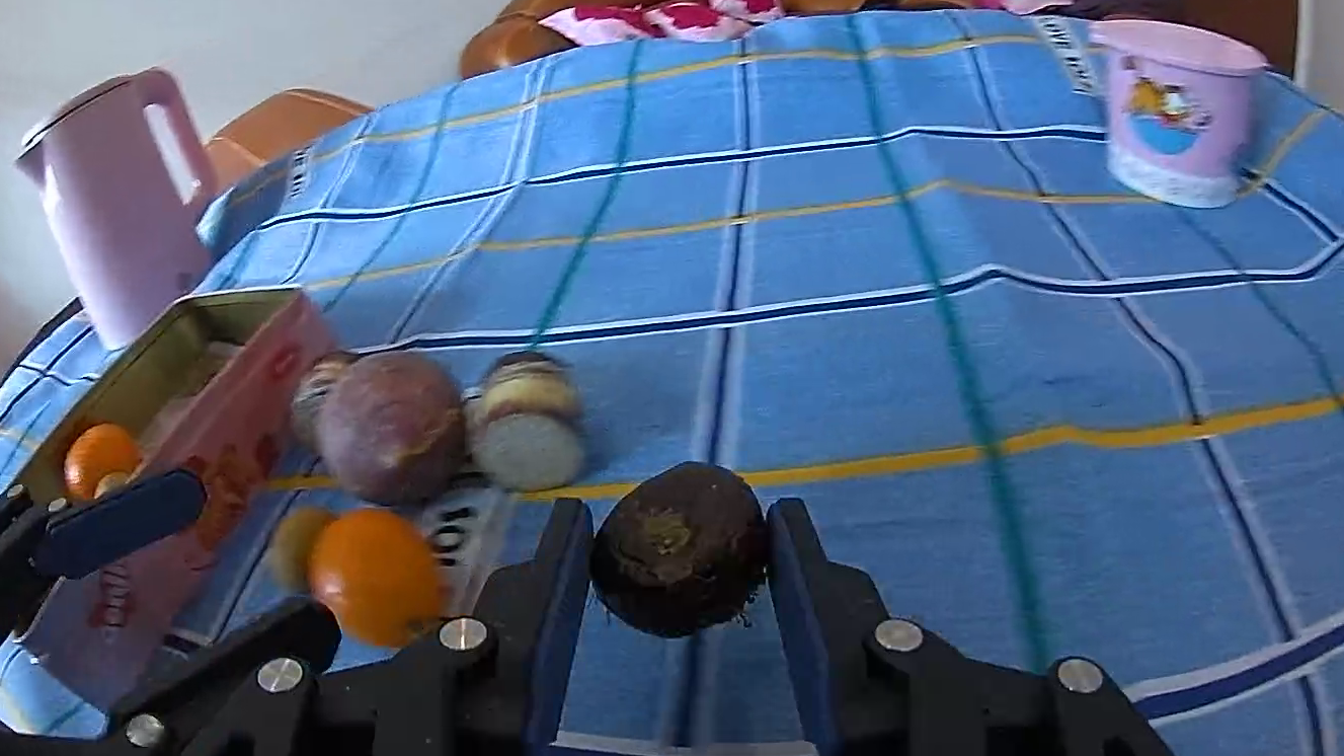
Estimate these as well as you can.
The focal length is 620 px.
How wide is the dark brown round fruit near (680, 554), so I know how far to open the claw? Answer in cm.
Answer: Roughly 3.5 cm
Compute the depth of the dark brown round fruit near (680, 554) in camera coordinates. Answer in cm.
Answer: Roughly 10.7 cm
